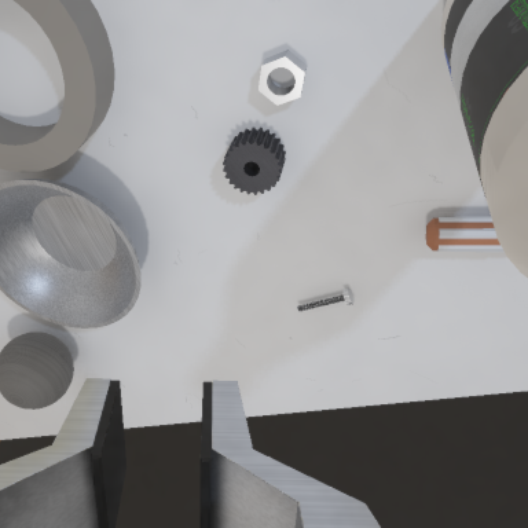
the nut located at (277,91) left-right offset from the gripper axis - 0.038 metres right
fingertip-to-screwdriver located at (462,234) lateral offset - 0.128 metres right
the bowl located at (57,252) forward offset from the fingertips along the tool axis - 0.229 metres
TCP delta to the gear located at (259,151) - 0.031 metres right, 0.012 metres up, 0.171 metres forward
required lateral move for the bowl located at (57,252) - Left
